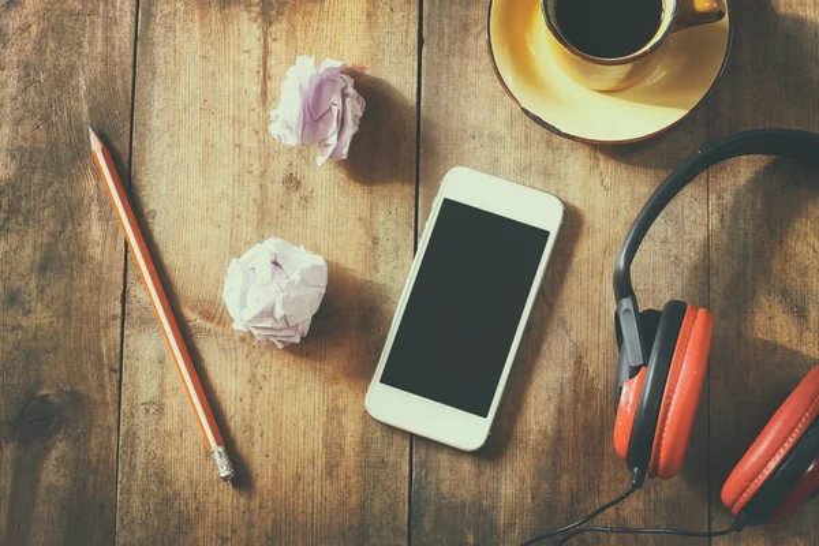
Check the length of the wooden pencil at x=160, y=306.
1) 9.4 cm 2) 18.0 cm
-> 2
Check the length of the red ear cup at x=681, y=393.
1) 3.8 cm 2) 7.1 cm
-> 2
Check the length of the white smartphone at x=464, y=309.
1) 12.5 cm 2) 6.5 cm
-> 1
Any idea how wide the white crumpled paper at x=318, y=108 is?
1) 4.4 cm 2) 2.1 cm
-> 1
To pick up the wooden pencil at x=160, y=306, how wide is it across?
-> 0.7 cm
